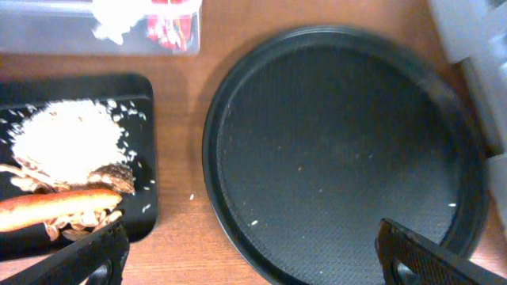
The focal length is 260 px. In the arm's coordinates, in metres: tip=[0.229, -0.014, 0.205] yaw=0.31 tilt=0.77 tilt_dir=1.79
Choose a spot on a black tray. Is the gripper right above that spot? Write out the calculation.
Black tray: at (25, 242)
Going straight down, the gripper lands at: (236, 227)
Error right in the picture ≈ -0.222 m
Error up in the picture ≈ -0.018 m
Picture right, in the arm's axes = (cos(yaw), sin(yaw)) = (cos(0.31), sin(0.31)) = (0.952, 0.305)
Picture up, in the arm's axes = (-sin(yaw), cos(yaw)) = (-0.305, 0.952)
Move = error right · picture right + error up · picture up = -0.222 · (0.952, 0.305) + (-0.018) · (-0.305, 0.952) = (-0.206, -0.085) m
New position = tip + move = (0.229, -0.014) + (-0.206, -0.085) = (0.023, -0.099) m
Distance to move = √((-0.206)² + (-0.085)²) = 0.223 m
Lined up (within 0.02 m)? 0.223 ≥ 0.02, so no
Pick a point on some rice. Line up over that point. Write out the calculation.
Rice: at (66, 138)
Going straight down, the gripper lands at: (236, 227)
Error right in the picture ≈ -0.199 m
Error up in the picture ≈ 0.095 m
Picture right, in the arm's axes = (cos(yaw), sin(yaw)) = (cos(0.31), sin(0.31)) = (0.952, 0.305)
Picture up, in the arm's axes = (-sin(yaw), cos(yaw)) = (-0.305, 0.952)
Move = error right · picture right + error up · picture up = -0.199 · (0.952, 0.305) + 0.095 · (-0.305, 0.952) = (-0.218, 0.030) m
New position = tip + move = (0.229, -0.014) + (-0.218, 0.030) = (0.011, 0.016) m
Distance to move = √((-0.218)² + 0.030²) = 0.220 m
Lined up before moving (within 0.02 m)? 0.220 ≥ 0.02, so no
